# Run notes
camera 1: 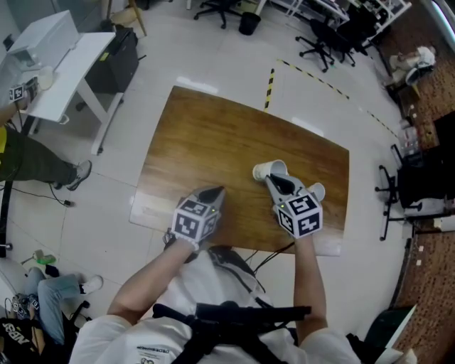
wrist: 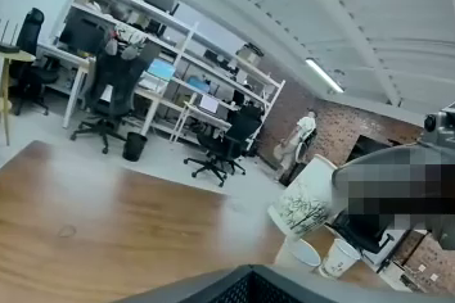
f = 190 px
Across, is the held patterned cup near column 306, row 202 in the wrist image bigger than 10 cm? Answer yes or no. No.
